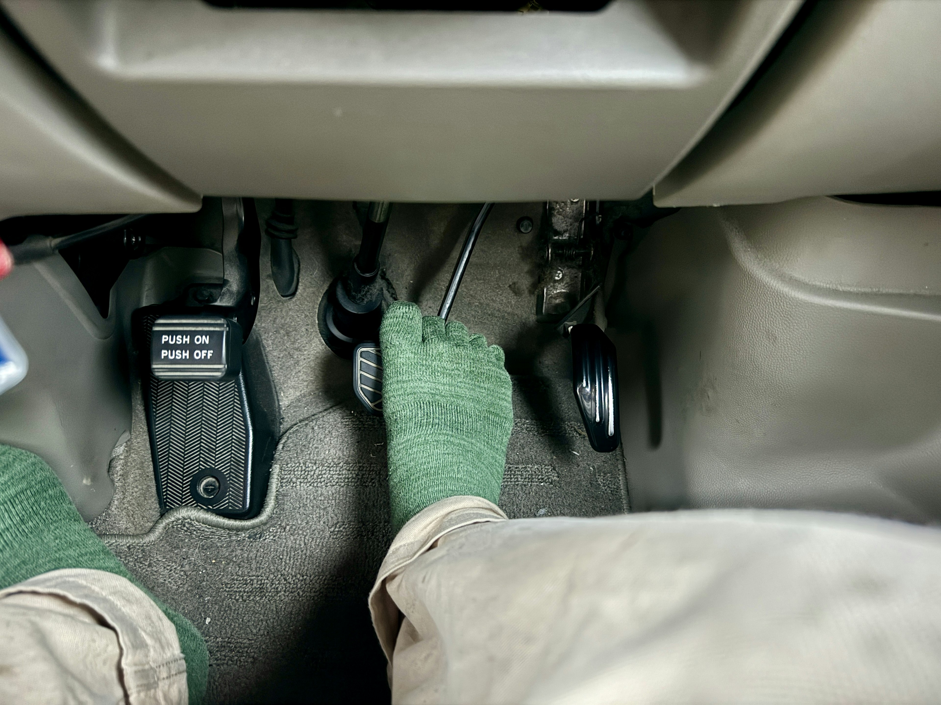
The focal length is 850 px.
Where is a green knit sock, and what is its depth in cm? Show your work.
Location: (441, 411)
Endpoints: (432, 317), (449, 495)
Size in the image = √((449 - 432)² + (495 - 317)²) = 179 px
True size ≈ 14.6 cm
Distance = focal length · true size / size in the image = 850 · 14.6 / 179 = 69.3 cm
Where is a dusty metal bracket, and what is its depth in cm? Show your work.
Location: (566, 256)
Endpoints: (553, 323), (579, 198)
Size in the image = √((579 - 553)² + (323 - 198)²) = 128 px
True size ≈ 11.4 cm
Distance = focal length · true size / size in the image = 850 · 11.4 / 128 = 75.7 cm
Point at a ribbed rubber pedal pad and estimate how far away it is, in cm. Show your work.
Location: (200, 419)
Endpoints: (177, 316), (218, 513)
Size in the image = √((218 - 177)² + (513 - 316)²) = 201 px
True size ≈ 16.7 cm
Distance = focal length · true size / size in the image = 850 · 16.7 / 201 = 70.6 cm
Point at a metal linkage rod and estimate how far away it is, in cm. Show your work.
Location: (463, 261)
Endpoints: (440, 318), (487, 203)
Size in the image = √((487 - 440)² + (318 - 203)²) = 124 px
True size ≈ 10.5 cm
Distance = focal length · true size / size in the image = 850 · 10.5 / 124 = 72.0 cm
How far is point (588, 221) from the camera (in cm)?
75.3
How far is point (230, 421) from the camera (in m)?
0.704
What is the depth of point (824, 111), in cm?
41.0
